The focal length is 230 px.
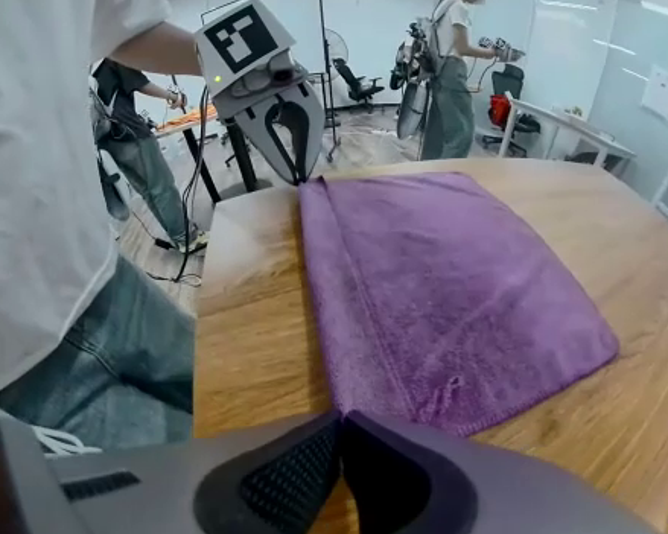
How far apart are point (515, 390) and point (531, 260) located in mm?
135

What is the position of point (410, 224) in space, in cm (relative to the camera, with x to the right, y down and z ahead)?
(7.5, -4.4, 22.1)

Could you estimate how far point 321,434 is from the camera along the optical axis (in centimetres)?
8.2

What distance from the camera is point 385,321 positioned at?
145mm

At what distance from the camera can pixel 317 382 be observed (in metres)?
0.126

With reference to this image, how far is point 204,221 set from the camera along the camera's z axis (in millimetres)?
1875

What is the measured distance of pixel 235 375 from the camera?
135mm

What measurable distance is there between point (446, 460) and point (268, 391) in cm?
10.7

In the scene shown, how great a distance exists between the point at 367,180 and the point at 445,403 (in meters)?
0.271

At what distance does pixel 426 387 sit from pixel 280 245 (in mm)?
176

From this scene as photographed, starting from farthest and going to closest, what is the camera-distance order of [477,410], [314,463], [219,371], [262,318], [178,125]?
1. [178,125]
2. [262,318]
3. [219,371]
4. [477,410]
5. [314,463]

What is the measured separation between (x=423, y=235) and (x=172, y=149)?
16.958 feet

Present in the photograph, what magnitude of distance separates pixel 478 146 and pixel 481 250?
349.9cm

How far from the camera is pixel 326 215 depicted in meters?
0.238

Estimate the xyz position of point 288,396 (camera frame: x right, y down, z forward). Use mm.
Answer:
(-28, 76, 122)

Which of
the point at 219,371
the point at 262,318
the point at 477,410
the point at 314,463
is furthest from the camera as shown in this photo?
the point at 262,318

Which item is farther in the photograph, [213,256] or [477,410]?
[213,256]

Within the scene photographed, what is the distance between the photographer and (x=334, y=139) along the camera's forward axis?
2818mm

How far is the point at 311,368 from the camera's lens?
13.3 cm

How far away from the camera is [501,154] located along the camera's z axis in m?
1.950

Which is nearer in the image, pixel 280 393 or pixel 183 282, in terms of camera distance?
pixel 280 393

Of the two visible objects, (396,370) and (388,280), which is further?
(388,280)

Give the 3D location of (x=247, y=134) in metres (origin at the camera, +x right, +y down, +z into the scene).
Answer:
(-0.096, -0.149, 0.236)
